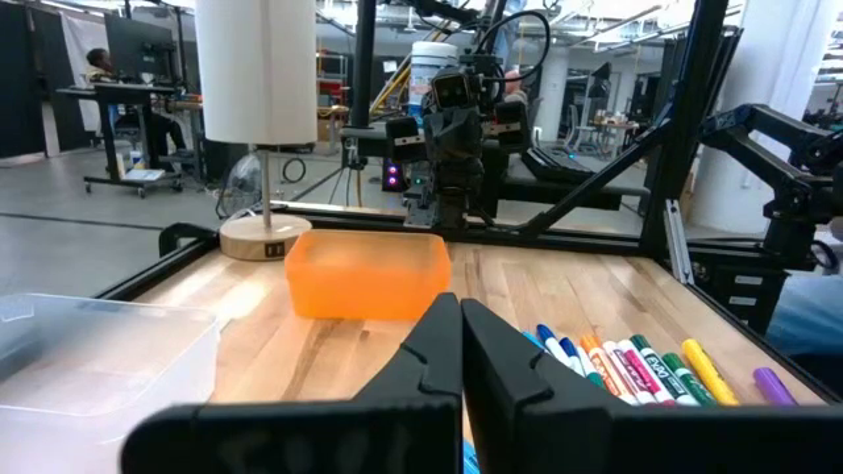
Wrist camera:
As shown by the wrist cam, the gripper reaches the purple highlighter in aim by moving down.
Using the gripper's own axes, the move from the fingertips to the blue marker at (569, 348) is 0.12 meters to the right, 0.17 meters down and 0.23 meters forward.
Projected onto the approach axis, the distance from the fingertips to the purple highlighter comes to 0.20 meters.
